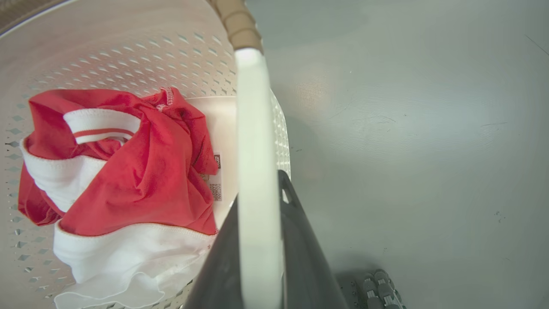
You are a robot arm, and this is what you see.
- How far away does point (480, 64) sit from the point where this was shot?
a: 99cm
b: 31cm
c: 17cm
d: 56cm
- b
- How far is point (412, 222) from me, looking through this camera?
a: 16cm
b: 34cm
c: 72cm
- b
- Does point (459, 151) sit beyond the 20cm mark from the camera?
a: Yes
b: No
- a
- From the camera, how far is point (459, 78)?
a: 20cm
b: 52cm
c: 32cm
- c
